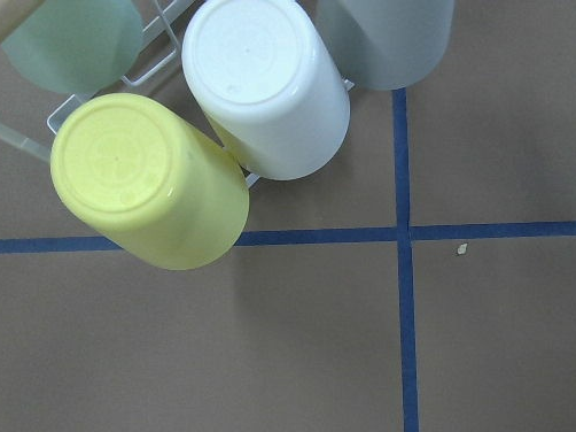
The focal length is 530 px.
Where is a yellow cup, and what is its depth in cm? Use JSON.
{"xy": [156, 186], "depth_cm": 21.1}
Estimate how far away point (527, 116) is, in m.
0.368
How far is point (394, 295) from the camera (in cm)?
36.1
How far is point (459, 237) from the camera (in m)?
0.363
